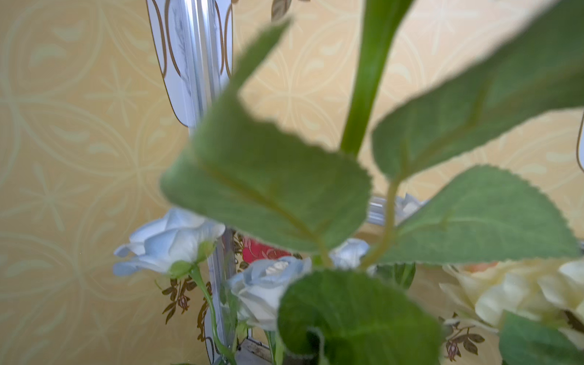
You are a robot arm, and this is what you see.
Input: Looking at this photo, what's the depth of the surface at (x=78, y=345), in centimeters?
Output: About 32.9 centimeters.
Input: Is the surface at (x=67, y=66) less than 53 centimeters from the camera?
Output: Yes.
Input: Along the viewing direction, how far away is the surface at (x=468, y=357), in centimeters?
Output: About 36.4 centimeters.
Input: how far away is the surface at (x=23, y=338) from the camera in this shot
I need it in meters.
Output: About 0.280 meters.
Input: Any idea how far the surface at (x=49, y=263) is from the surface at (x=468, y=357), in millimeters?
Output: About 577 millimeters.
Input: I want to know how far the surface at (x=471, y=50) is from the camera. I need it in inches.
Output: About 10.0 inches.
